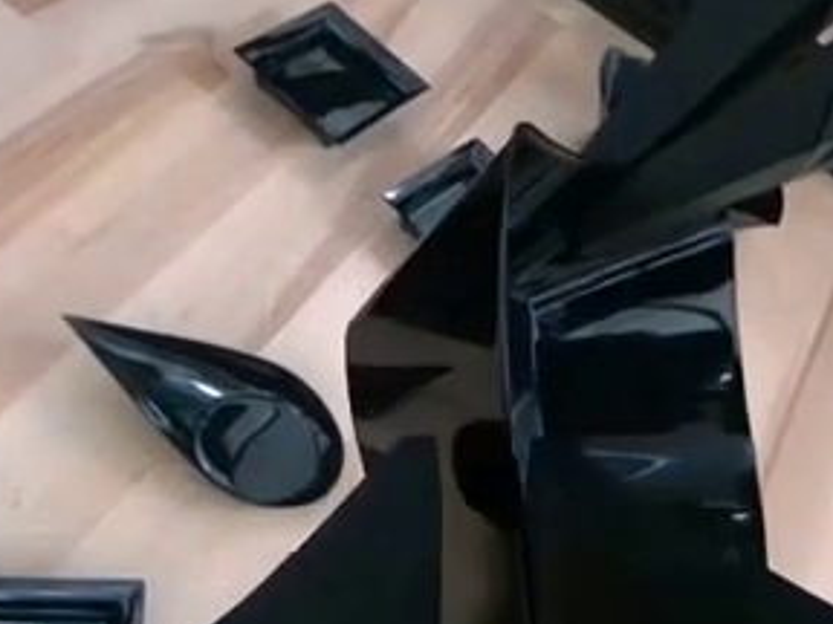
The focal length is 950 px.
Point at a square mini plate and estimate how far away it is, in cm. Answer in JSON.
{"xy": [334, 73], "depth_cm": 40.4}
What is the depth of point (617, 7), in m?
0.507
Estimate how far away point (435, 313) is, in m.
0.120
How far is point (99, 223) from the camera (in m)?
0.339
